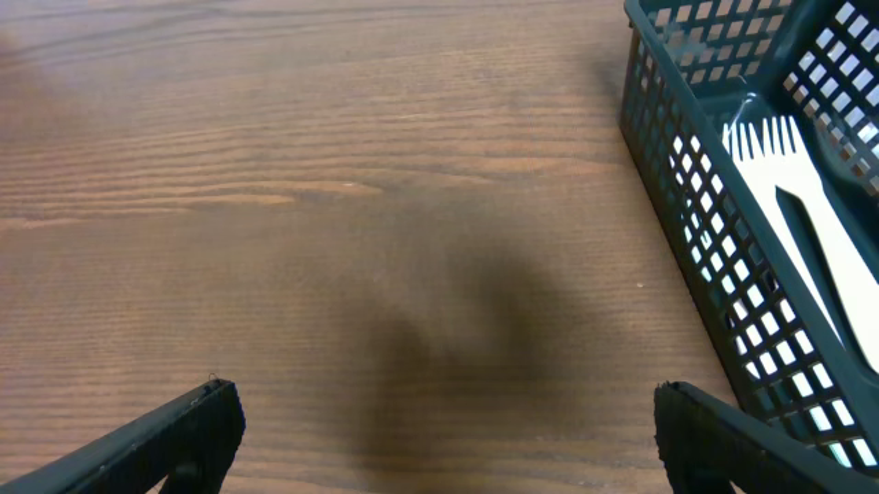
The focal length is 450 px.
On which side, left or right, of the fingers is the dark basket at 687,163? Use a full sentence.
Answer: In this image, the dark basket at 687,163 sits on the gripper's right.
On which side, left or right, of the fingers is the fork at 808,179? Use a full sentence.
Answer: In this image, the fork at 808,179 sits on the gripper's right.
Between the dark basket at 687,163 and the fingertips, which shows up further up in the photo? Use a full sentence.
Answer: The dark basket at 687,163 is further up in the photo.
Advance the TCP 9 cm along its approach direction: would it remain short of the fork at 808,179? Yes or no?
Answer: Yes.
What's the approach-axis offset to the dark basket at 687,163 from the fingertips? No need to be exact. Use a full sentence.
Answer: The approach depth from the fingertips to the dark basket at 687,163 is about 15 cm.
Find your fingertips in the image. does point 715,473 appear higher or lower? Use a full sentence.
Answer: In the image, point 715,473 appears lower than the fingertips.
